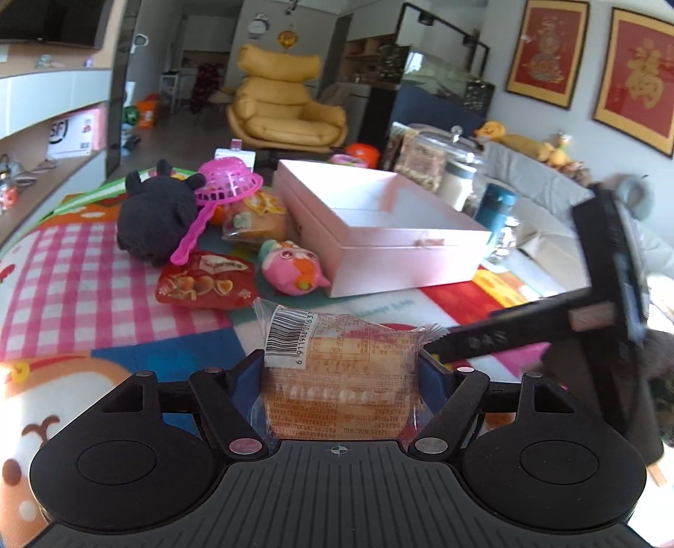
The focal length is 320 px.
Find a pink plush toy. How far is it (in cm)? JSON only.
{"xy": [291, 265], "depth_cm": 24.2}
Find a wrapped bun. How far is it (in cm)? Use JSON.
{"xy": [257, 223], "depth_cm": 28.3}
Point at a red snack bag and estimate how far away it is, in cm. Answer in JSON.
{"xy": [202, 286], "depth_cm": 22.3}
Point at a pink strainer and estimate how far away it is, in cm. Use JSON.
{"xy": [229, 178], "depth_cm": 28.9}
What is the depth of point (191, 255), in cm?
25.3
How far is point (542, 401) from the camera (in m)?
0.077
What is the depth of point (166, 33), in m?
3.106
